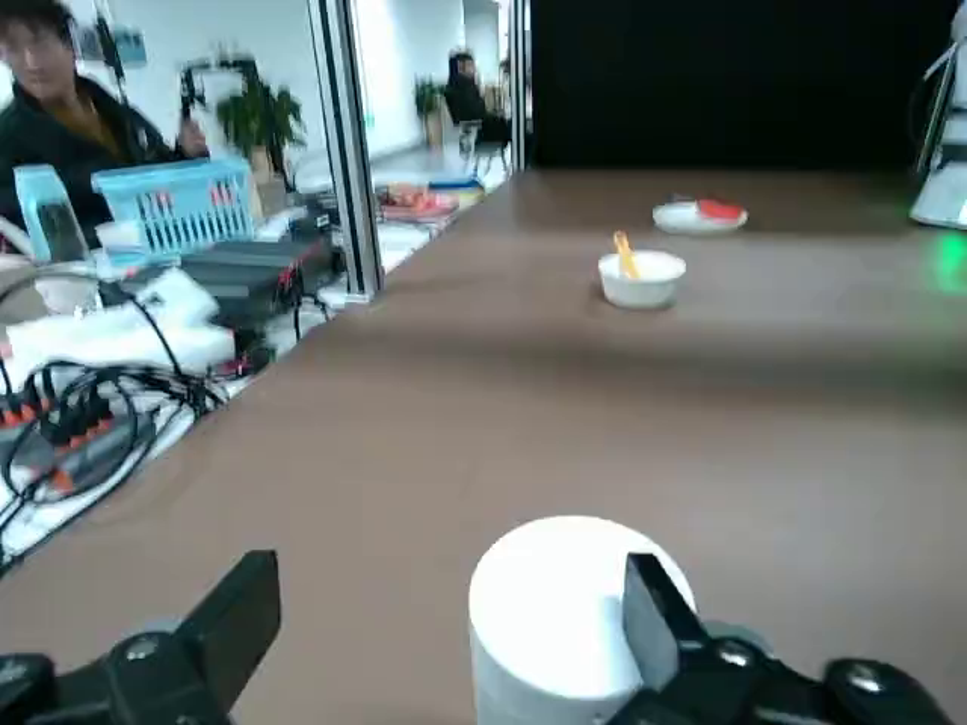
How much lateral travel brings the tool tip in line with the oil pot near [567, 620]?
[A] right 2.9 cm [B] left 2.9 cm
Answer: A
